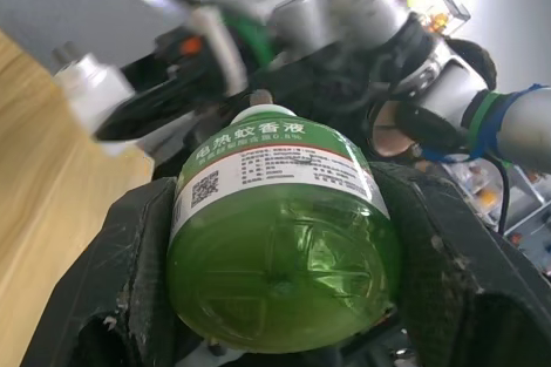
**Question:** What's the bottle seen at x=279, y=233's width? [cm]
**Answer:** roughly 3.7 centimeters

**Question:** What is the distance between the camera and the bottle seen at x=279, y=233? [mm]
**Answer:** The camera is 71 millimeters from the bottle seen at x=279, y=233.

